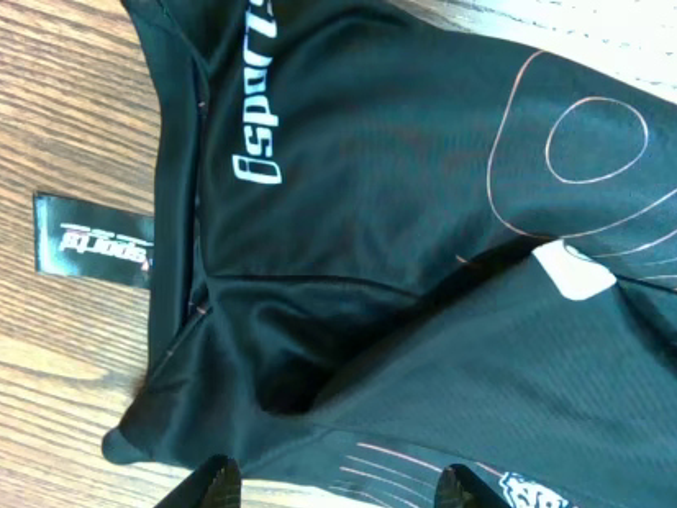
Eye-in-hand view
Q1. Which half of the frame is the worse place to drop a tool that must not touch the part of the fabric at pixel x=508, y=276, right or left?
A1. right

Q2. Sweeping sideways from the photo's centre, which direction gets you to the fabric at pixel x=508, y=276 before you hit the edge, left or right?
A2. right

